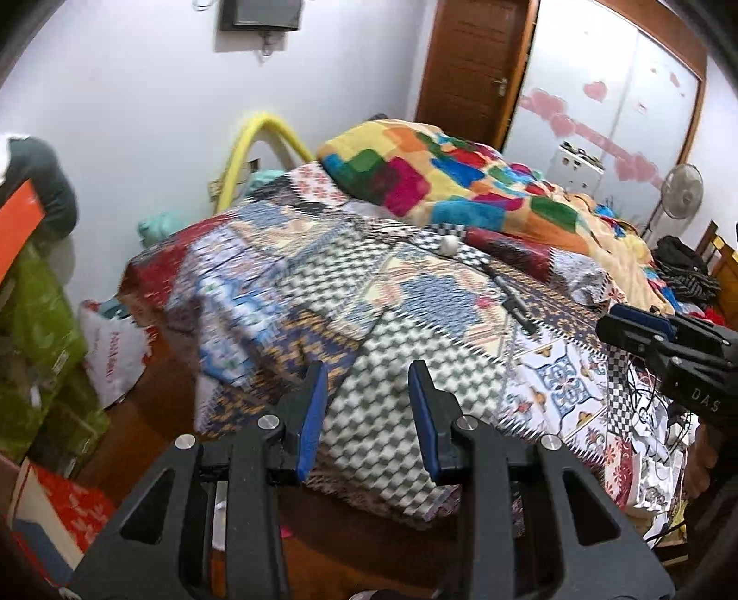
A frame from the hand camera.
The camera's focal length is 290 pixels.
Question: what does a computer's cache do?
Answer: It keeps frequently used data close at hand so it can be accessed faster.

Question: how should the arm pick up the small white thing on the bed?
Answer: pinch it gently from above

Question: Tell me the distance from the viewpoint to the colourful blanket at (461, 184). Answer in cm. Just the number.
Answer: 71.8

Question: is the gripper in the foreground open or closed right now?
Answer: open, jaws apart

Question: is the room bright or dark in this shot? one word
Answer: Bright

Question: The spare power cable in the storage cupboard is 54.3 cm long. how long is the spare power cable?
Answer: 54.3 cm

